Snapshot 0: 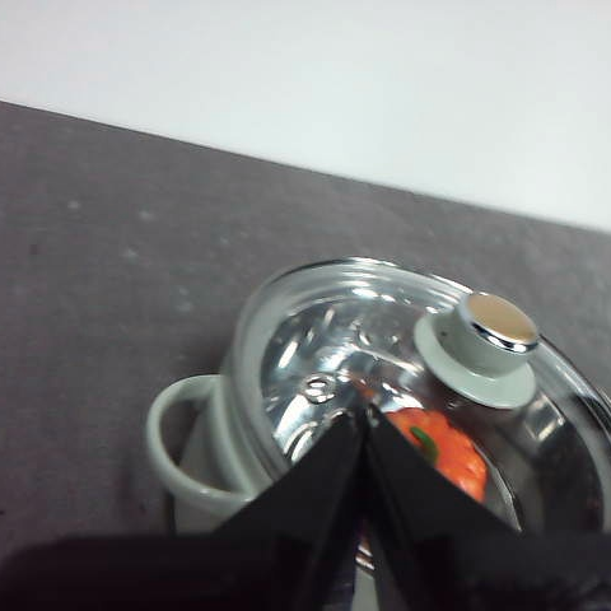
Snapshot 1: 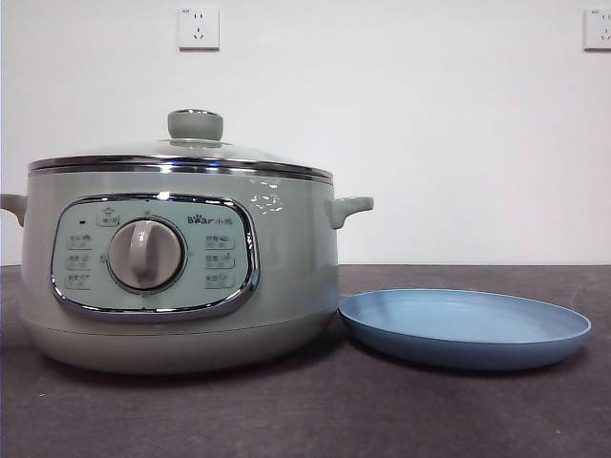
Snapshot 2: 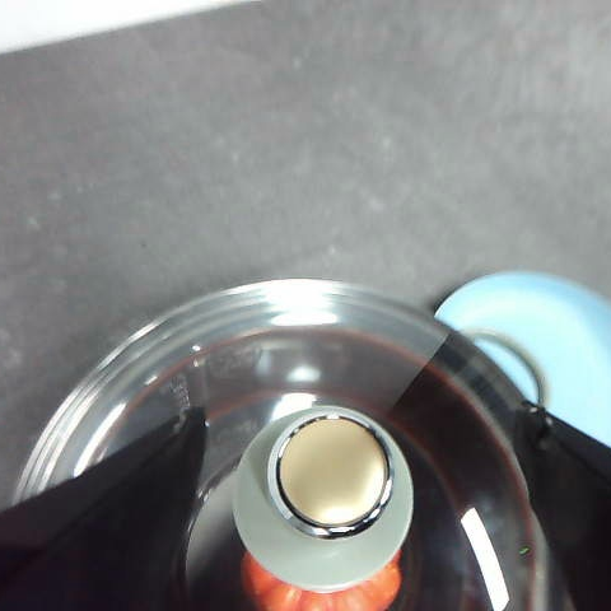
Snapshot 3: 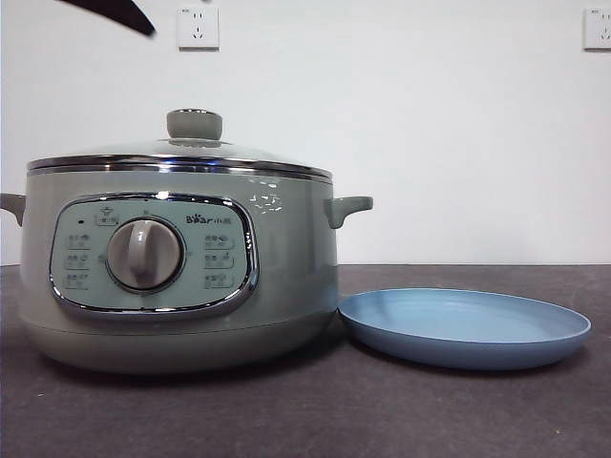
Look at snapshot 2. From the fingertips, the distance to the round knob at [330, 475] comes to 81 mm.
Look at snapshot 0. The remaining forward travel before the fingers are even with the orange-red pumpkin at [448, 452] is 166 mm.
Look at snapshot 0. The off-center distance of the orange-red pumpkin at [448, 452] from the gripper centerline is 50 mm to the right.
